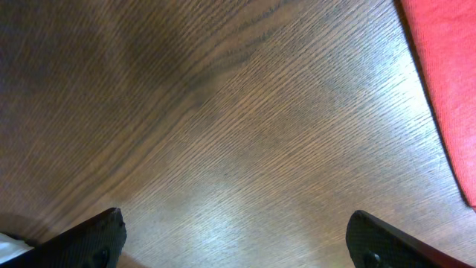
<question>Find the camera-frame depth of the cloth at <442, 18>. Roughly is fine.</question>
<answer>Roughly 0.12 m.</answer>
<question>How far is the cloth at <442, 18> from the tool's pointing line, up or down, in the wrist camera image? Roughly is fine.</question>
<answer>0.07 m up.</answer>
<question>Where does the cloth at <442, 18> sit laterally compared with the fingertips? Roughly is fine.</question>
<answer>0.11 m to the right.</answer>
